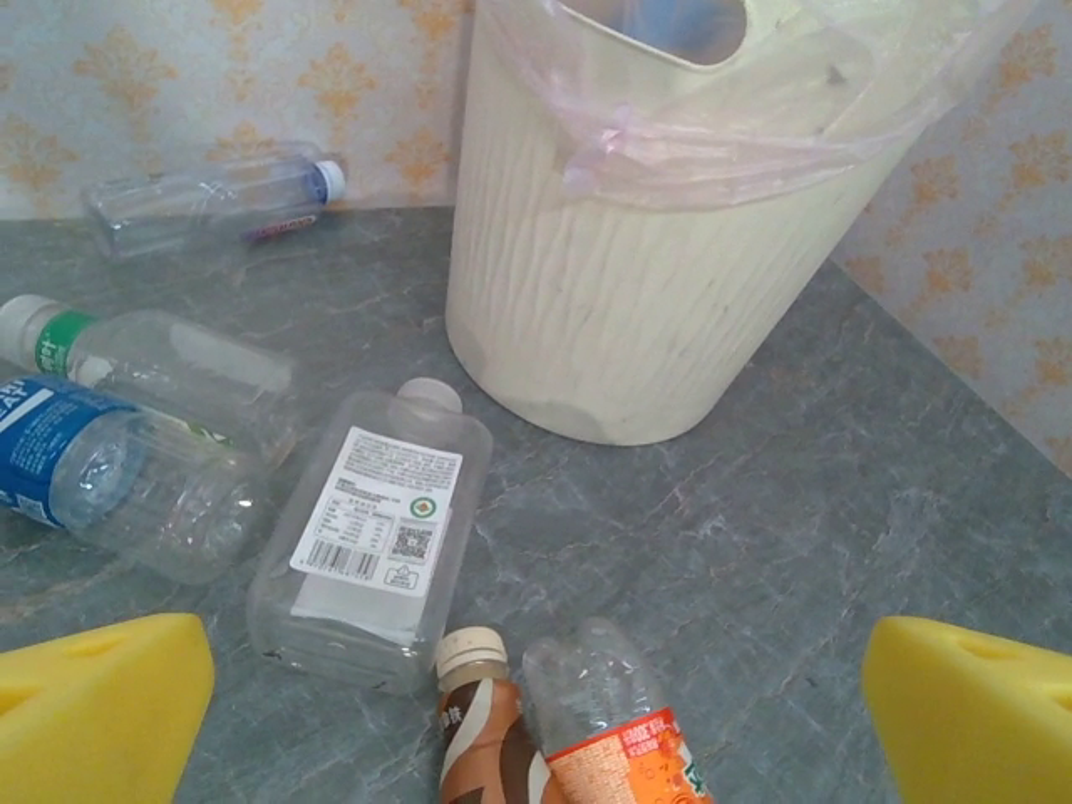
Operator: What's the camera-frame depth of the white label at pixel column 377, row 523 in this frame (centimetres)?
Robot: 30.7cm.
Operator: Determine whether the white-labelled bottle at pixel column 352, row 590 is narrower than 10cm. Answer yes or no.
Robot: Yes.
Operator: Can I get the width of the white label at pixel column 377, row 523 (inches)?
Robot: 2.3in.
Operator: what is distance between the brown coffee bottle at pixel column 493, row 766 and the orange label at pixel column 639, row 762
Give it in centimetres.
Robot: 5.7cm.
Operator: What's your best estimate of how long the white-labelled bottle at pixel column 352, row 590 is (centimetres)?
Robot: 16.3cm.
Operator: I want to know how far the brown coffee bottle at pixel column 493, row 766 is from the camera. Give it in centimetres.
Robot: 25.2cm.
